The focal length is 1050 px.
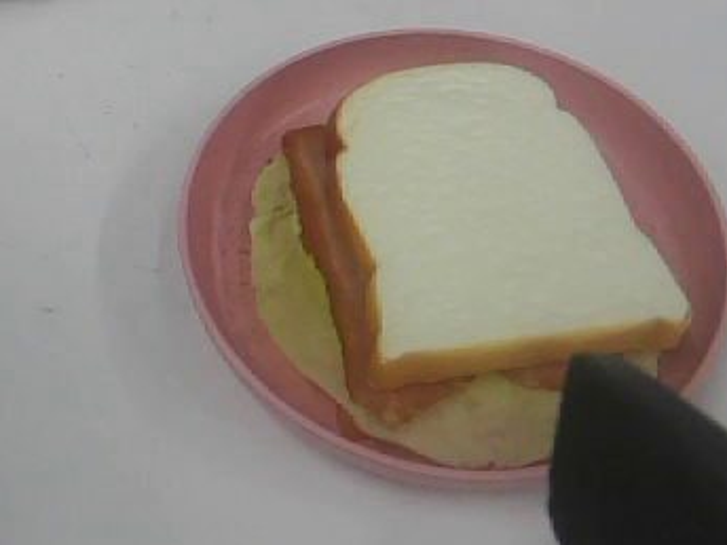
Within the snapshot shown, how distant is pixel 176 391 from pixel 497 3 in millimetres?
267

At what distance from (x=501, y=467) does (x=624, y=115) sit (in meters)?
0.17

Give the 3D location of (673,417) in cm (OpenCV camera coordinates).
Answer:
(2.9, 1.3, 10.6)

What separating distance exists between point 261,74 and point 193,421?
0.18m

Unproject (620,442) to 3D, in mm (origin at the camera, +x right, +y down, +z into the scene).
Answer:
(25, 16, 108)

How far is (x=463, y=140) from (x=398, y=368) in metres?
0.10

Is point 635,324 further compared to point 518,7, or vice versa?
point 518,7

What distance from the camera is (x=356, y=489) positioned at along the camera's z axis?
0.37 m

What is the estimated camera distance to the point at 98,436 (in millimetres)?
380

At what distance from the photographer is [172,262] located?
16.78 inches

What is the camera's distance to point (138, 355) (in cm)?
40.0

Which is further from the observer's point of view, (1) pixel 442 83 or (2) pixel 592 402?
(1) pixel 442 83

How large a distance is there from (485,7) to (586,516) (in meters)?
0.44

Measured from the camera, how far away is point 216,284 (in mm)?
403

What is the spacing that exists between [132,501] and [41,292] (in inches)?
3.84

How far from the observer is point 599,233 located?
15.12 inches

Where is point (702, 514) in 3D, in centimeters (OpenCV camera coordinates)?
(2.8, 2.0, 9.4)

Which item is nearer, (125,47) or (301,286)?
(301,286)

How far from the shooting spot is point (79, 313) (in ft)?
1.34

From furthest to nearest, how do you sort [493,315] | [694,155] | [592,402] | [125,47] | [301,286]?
[125,47]
[694,155]
[301,286]
[493,315]
[592,402]

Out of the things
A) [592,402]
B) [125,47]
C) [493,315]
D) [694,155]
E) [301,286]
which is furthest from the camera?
[125,47]

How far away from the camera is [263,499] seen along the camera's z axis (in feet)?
1.21

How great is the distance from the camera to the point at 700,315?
400 millimetres
